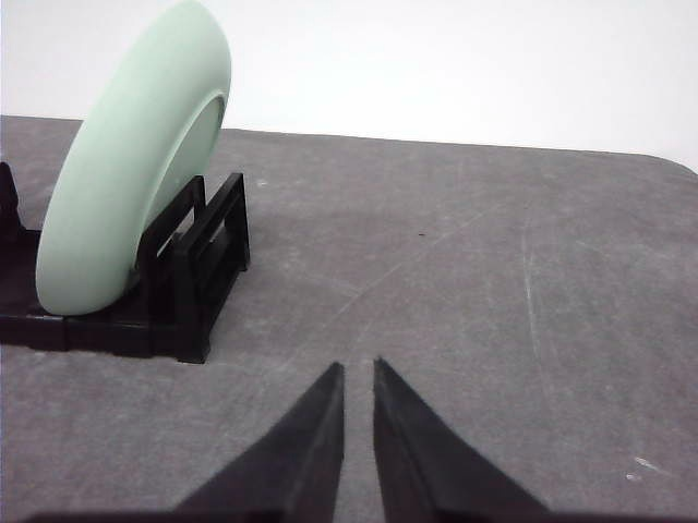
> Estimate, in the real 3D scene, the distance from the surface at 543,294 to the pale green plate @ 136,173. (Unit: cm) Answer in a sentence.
The real-world distance between the surface at 543,294 and the pale green plate @ 136,173 is approximately 29.8 cm.
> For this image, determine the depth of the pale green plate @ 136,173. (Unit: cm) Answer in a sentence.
Seen from the camera, the pale green plate @ 136,173 lies at a depth of 22.4 cm.
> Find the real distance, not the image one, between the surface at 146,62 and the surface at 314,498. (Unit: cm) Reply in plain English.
Straight-line distance, the surface at 146,62 to the surface at 314,498: 20.7 cm.
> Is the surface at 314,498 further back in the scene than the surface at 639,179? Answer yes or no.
No.
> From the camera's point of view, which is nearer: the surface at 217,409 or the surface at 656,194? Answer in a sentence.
When the surface at 217,409 and the surface at 656,194 are compared by distance to the camera, the closer is the surface at 217,409.
